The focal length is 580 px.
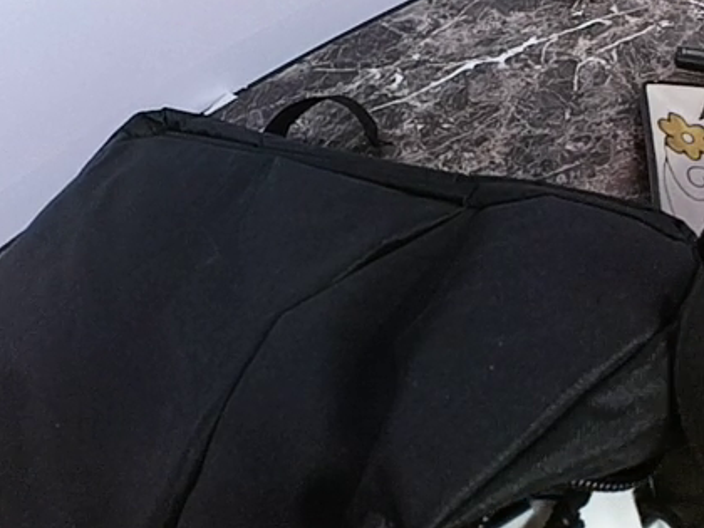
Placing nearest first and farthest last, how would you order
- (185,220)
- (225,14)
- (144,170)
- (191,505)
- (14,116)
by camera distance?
(191,505)
(185,220)
(144,170)
(14,116)
(225,14)

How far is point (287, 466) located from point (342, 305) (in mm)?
73

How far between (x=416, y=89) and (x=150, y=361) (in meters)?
0.335

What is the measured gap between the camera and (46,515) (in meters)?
0.254

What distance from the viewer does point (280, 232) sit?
0.294 m

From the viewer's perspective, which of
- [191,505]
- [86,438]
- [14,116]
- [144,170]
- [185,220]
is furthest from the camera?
[14,116]

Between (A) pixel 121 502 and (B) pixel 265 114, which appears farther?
(B) pixel 265 114

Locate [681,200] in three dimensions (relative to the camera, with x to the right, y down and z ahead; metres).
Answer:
(0.228, -0.042, 0.352)

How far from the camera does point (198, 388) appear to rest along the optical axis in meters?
0.264

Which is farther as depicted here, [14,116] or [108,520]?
[14,116]

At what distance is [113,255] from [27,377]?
93 millimetres

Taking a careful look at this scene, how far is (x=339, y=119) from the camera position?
0.489 metres

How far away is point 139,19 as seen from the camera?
1.521ft

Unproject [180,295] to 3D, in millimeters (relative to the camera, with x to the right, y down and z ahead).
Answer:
(-92, 17, 298)

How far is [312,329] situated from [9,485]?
7.97 inches

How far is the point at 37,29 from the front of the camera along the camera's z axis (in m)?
0.414

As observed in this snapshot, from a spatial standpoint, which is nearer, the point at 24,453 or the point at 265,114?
the point at 24,453

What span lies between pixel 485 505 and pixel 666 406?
0.047 m

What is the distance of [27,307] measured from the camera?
334mm

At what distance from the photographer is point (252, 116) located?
0.519m

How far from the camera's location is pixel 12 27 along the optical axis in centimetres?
39.9

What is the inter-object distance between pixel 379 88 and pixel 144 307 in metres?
0.306

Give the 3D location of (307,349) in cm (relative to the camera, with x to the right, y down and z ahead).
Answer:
(-1.9, 3.6, 24.3)
